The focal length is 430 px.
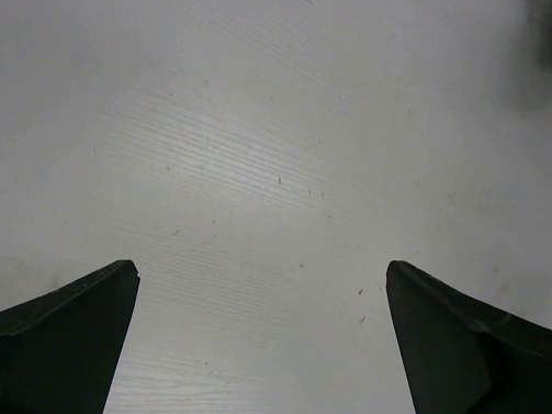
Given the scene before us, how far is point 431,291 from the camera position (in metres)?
0.11

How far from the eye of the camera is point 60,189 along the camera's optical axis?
0.27 metres

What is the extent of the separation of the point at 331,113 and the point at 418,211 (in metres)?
0.14

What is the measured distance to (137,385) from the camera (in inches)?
11.61

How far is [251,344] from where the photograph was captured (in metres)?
0.34

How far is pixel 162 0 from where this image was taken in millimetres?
296

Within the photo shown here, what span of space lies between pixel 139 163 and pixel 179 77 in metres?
0.07

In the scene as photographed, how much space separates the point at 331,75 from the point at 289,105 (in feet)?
0.17

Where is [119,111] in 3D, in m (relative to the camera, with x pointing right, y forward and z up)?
(-0.103, 0.285, 0.062)

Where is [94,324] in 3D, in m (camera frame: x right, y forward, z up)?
(-0.049, 0.115, -0.032)

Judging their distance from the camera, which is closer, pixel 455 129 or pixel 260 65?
pixel 260 65

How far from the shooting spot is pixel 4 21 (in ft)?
0.83

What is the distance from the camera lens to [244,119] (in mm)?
328

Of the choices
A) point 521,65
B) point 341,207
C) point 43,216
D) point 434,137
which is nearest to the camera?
point 43,216

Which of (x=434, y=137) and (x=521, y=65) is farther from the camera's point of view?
(x=521, y=65)

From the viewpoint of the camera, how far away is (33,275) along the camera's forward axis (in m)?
0.26

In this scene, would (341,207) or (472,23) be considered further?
(472,23)

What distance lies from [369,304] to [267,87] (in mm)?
213

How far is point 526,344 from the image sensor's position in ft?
0.24

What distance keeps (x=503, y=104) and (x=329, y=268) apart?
289 mm

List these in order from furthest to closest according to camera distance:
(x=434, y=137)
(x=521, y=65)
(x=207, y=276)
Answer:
1. (x=521, y=65)
2. (x=434, y=137)
3. (x=207, y=276)

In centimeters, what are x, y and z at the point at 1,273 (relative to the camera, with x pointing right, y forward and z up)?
(-16.4, 25.5, -4.0)

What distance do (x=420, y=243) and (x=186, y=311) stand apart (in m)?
0.24
